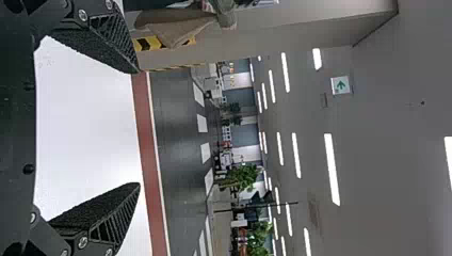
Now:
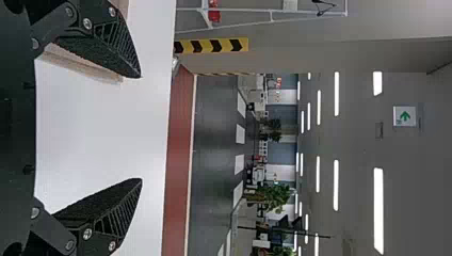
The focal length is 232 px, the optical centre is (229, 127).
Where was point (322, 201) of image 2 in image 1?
[287, 172]
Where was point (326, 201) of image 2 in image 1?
[290, 171]
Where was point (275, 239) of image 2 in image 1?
[251, 216]
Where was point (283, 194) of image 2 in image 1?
[251, 173]
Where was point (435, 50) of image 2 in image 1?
[354, 27]
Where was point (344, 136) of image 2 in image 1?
[297, 109]
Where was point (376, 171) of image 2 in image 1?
[326, 136]
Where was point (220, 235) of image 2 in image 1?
[198, 223]
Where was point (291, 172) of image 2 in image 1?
[256, 151]
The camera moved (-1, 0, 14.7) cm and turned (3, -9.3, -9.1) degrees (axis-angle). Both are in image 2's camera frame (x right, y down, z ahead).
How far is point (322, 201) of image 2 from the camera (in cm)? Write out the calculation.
Same point in image 1: (287, 172)
Lens distortion: small
Without the rotation = (287, 172) rotated by (-3, 9.3, 9.1) degrees = (320, 200)
Parallax in x = 320 - 322 = -2 px, too small to triangulate
Depth by eye ≈ 751.6 cm
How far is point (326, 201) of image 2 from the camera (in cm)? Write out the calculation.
Same point in image 1: (290, 171)
Lens distortion: small
Without the rotation = (290, 171) rotated by (-3, 9.3, 9.1) degrees = (324, 199)
Parallax in x = 324 - 326 = -2 px, too small to triangulate
Depth by eye ≈ 696.6 cm
